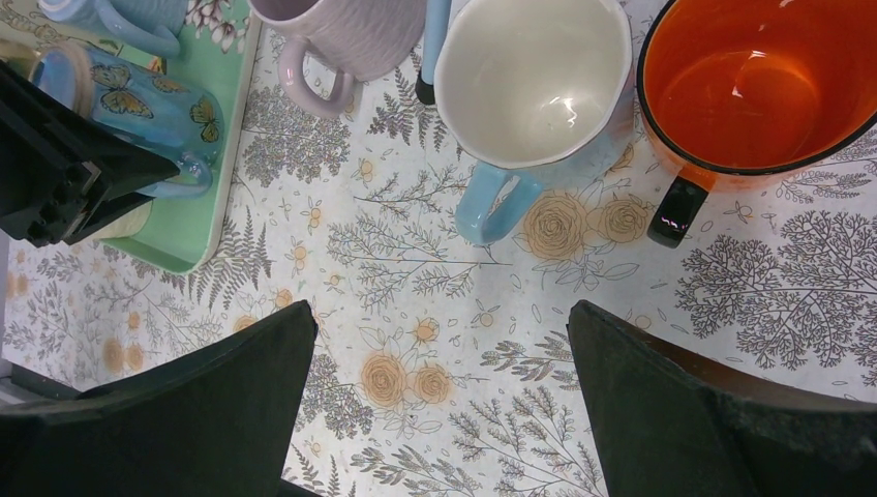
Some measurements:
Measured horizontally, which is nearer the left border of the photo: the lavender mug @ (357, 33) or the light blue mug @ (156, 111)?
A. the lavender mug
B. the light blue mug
B. the light blue mug
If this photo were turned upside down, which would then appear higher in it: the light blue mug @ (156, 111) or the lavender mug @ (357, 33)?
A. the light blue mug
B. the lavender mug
A. the light blue mug
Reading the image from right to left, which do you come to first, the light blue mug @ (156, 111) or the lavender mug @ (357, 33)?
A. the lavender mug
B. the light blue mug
A. the lavender mug
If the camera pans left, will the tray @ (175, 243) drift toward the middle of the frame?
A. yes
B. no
A. yes
